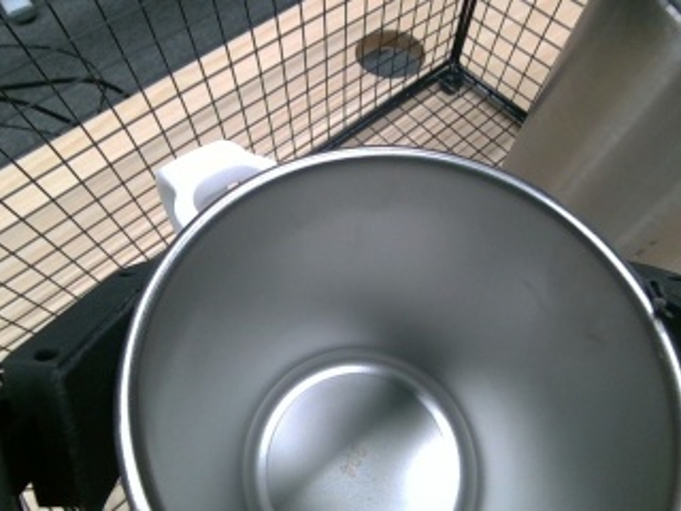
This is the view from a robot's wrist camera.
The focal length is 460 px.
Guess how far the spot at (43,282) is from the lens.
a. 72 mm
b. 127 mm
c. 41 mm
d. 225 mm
d
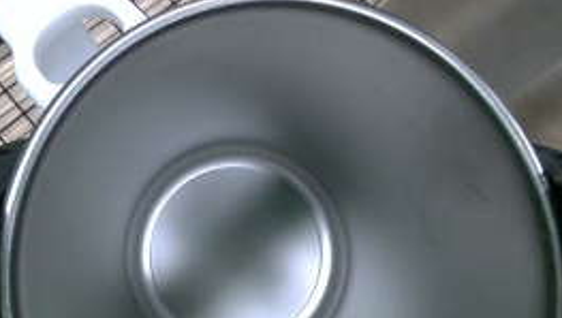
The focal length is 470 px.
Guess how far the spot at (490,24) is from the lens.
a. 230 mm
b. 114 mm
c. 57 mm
b
